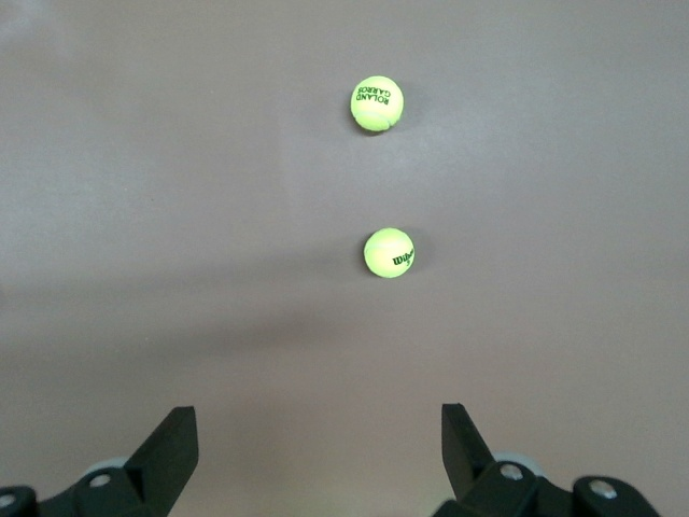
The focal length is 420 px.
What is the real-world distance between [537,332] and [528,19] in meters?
0.437

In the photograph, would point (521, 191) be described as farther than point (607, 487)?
Yes

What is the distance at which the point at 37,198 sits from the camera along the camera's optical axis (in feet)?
1.981

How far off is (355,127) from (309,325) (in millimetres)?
296

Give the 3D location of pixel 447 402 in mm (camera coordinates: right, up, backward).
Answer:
(156, -221, -646)

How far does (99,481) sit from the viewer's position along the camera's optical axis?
103 millimetres

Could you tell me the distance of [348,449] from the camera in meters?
0.664

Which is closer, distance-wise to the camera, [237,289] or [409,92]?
[409,92]

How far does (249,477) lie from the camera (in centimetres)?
67.8

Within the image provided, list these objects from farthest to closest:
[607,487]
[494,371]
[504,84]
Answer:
1. [494,371]
2. [504,84]
3. [607,487]

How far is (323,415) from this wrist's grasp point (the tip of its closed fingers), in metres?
0.525

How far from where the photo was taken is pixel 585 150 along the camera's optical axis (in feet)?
1.889

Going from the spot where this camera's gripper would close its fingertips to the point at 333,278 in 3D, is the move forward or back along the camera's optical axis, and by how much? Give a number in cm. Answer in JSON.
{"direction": "forward", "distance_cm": 45.3}

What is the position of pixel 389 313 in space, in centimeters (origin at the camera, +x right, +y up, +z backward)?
(6.3, -8.0, -62.4)

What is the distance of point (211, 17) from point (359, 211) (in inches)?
12.96

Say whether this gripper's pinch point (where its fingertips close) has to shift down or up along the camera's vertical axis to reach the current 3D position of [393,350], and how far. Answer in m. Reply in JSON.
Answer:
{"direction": "down", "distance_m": 0.078}

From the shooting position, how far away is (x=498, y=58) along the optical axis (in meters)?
0.558

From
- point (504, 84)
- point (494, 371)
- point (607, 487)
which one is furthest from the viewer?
point (494, 371)

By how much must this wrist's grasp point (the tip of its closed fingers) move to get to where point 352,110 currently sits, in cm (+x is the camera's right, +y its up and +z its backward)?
(1.8, 25.4, -37.7)

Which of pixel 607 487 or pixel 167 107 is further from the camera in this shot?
pixel 167 107

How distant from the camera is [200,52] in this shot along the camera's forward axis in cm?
56.6

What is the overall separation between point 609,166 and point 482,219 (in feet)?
0.621

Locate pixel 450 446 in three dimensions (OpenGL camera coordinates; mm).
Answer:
(35, -63, -140)

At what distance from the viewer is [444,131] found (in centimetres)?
57.7

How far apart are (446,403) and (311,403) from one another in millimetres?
210

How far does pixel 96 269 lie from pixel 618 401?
0.823 meters

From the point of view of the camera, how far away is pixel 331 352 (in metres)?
0.637
